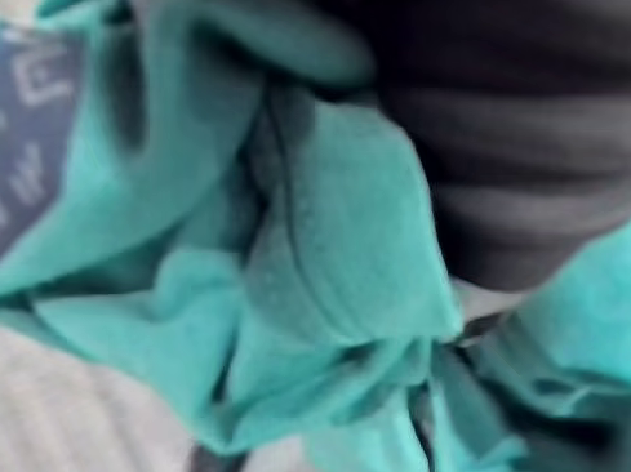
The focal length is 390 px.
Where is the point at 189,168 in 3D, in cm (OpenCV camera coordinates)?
(-2.0, -1.0, 6.2)

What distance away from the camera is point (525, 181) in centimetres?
6.0

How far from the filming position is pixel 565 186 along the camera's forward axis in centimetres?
6.0

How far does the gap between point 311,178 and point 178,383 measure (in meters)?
0.046

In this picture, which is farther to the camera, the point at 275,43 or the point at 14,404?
the point at 14,404

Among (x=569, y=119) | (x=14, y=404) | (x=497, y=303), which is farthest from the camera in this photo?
(x=14, y=404)

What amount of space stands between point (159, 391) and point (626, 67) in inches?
3.57

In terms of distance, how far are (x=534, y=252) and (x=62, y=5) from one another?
3.64 inches

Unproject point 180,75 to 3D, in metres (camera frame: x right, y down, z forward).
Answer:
(-0.019, -0.023, 0.057)

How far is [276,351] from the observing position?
70 millimetres

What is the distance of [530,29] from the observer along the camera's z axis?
0.166ft

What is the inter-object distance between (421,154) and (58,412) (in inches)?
27.51

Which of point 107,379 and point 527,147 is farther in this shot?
point 107,379

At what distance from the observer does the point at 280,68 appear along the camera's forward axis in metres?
0.062

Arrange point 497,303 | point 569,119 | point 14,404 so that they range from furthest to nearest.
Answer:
point 14,404 > point 497,303 > point 569,119

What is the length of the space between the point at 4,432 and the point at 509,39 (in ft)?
2.376

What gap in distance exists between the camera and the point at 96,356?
75mm

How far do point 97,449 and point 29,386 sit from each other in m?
0.136

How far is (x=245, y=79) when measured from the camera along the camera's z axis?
0.203 ft

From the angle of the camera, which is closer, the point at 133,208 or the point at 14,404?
the point at 133,208

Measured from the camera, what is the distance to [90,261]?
6.7 cm

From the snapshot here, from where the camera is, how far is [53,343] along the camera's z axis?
0.246ft

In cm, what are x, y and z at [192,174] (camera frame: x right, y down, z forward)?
(-1.9, -1.0, 6.3)
